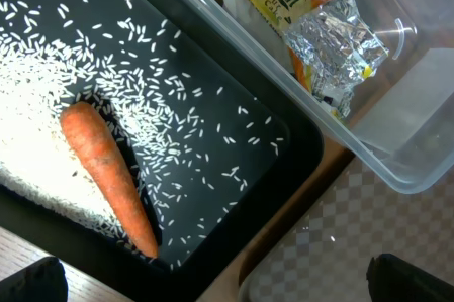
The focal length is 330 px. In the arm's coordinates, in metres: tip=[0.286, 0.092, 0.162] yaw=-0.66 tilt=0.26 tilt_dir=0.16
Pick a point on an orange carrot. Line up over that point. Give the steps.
Orange carrot: at (85, 130)
Where the gripper would land: (174, 143)
Offset right in the picture: about -0.061 m
Offset up in the picture: about 0.016 m
Picture right, in the arm's axes = (cos(yaw), sin(yaw)) = (cos(-0.66), sin(-0.66)) = (0.790, -0.613)
Picture up, in the arm's axes = (-sin(yaw), cos(yaw)) = (0.613, 0.790)
Move = offset right * picture right + offset up * picture up = -0.061 * (0.790, -0.613) + 0.016 * (0.613, 0.790) = (-0.038, 0.050) m
Goal = tip + move = (0.286, 0.092) + (-0.038, 0.050) = (0.248, 0.142) m
Length of the move = sqrt((-0.038)^2 + 0.050^2) = 0.063 m
Lined up before the move (within 0.02 m)? 0.063 >= 0.02, so no
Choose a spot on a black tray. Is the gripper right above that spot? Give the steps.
Black tray: at (166, 291)
Where the gripper would land: (174, 143)
Offset right in the picture: about -0.010 m
Offset up in the picture: about -0.128 m
Picture right, in the arm's axes = (cos(yaw), sin(yaw)) = (cos(-0.66), sin(-0.66)) = (0.790, -0.613)
Picture up, in the arm's axes = (-sin(yaw), cos(yaw)) = (0.613, 0.790)
Move = offset right * picture right + offset up * picture up = -0.010 * (0.790, -0.613) + (-0.128) * (0.613, 0.790) = (-0.086, -0.095) m
Goal = tip + move = (0.286, 0.092) + (-0.086, -0.095) = (0.200, -0.003) m
Length of the move = sqrt((-0.086)^2 + (-0.095)^2) = 0.128 m
Lined up (within 0.02 m)? 0.128 >= 0.02, so no
